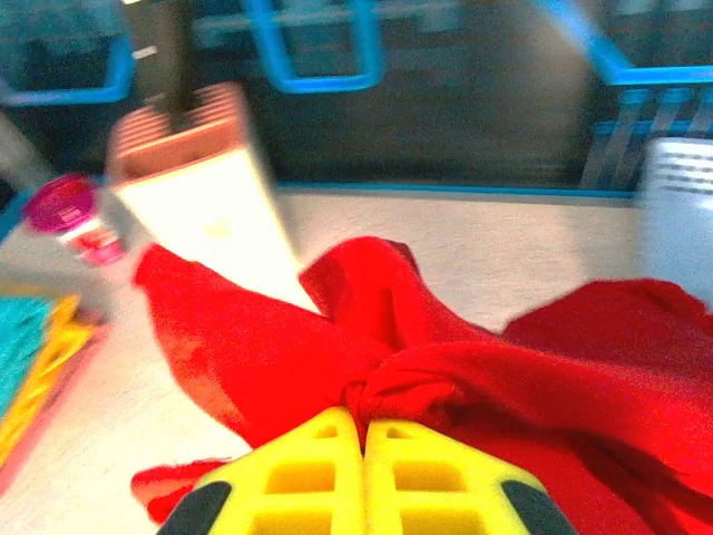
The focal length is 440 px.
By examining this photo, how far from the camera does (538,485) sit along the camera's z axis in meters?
0.062

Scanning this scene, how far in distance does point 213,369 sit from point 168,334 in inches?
0.90

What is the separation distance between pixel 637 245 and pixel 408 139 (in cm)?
30.2

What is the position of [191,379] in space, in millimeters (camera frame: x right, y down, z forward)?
(-47, 30, 122)

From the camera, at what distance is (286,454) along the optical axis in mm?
71

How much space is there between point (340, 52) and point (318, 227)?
219 mm

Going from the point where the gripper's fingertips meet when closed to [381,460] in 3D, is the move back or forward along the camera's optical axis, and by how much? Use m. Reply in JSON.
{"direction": "back", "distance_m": 0.024}

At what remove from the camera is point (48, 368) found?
49.0 centimetres

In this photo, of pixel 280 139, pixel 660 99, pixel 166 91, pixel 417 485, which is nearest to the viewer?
pixel 417 485

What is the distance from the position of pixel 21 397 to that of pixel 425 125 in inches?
21.83

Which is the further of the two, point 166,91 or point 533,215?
point 533,215

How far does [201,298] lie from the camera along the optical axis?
0.129 meters

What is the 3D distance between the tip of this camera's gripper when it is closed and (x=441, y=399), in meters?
0.019

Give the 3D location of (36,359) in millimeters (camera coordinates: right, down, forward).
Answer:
(-354, 96, 474)

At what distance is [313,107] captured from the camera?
1.842 ft

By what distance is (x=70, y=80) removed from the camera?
2.017 feet

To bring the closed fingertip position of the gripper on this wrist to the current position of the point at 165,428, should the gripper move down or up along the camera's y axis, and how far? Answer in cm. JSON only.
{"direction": "down", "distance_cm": 13.4}

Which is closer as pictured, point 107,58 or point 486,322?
point 486,322

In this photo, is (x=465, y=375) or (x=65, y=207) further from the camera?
(x=65, y=207)

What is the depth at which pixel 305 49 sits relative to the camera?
1.636 ft

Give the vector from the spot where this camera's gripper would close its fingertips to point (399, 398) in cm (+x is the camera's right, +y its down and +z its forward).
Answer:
(0.7, -0.8, -0.1)

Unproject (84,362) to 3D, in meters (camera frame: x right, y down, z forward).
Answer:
(-0.337, 0.112, 0.532)

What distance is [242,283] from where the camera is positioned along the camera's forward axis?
54.4 cm

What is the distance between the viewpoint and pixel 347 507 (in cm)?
5.7

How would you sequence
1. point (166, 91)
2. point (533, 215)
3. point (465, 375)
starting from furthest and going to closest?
point (533, 215) → point (166, 91) → point (465, 375)

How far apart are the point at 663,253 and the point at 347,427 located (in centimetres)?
51.8

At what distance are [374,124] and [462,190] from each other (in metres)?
0.150
